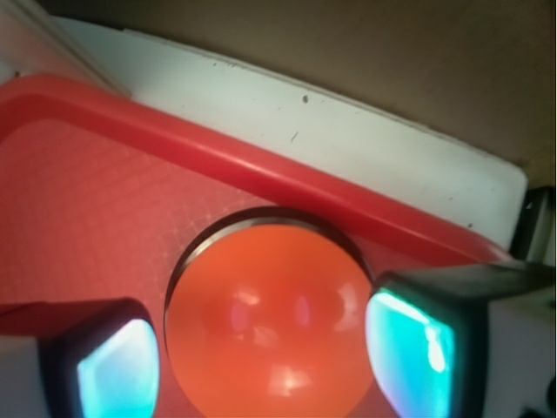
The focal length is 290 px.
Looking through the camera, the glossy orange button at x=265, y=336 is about 8.9 cm away.
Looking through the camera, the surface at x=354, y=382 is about 8.8 cm away.
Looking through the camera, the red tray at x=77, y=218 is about 13.5 cm away.
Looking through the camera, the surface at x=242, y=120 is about 14.0 cm away.
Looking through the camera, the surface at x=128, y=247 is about 13.3 cm away.
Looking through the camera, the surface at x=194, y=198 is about 13.4 cm away.
